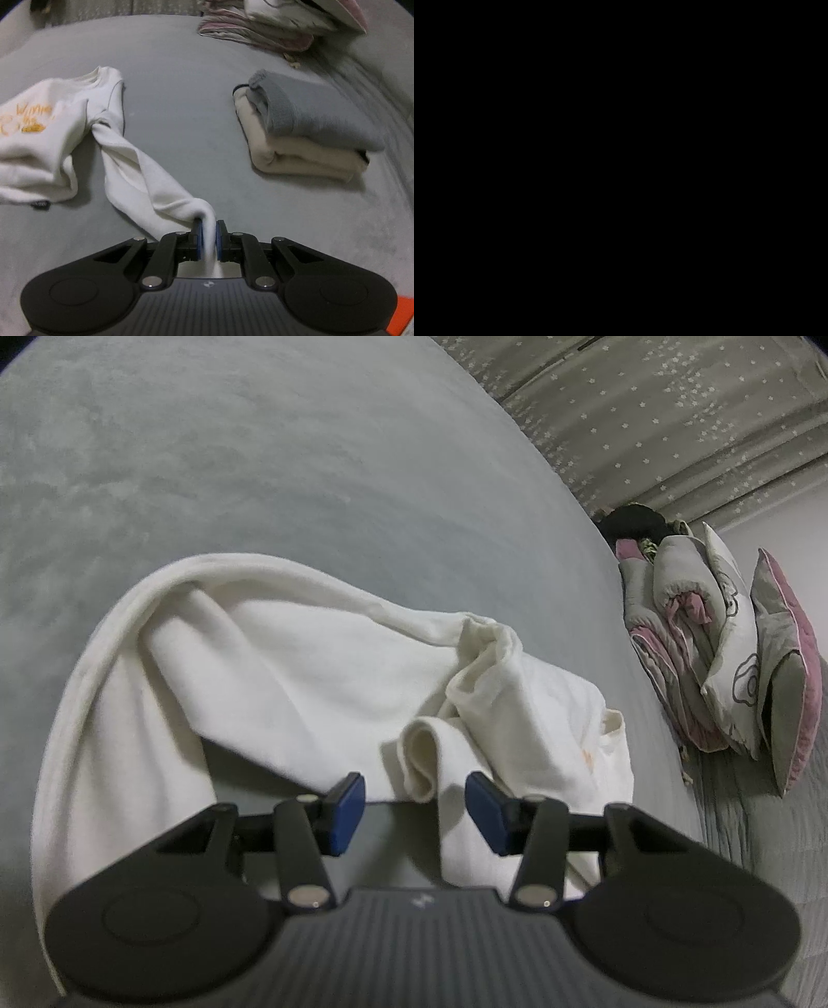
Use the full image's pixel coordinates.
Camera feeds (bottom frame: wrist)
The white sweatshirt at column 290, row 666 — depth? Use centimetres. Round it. 16
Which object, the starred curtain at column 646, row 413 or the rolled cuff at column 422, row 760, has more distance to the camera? starred curtain
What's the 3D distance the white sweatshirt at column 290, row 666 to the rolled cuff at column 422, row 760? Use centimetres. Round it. 7
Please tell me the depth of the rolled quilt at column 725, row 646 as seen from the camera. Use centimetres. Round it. 72
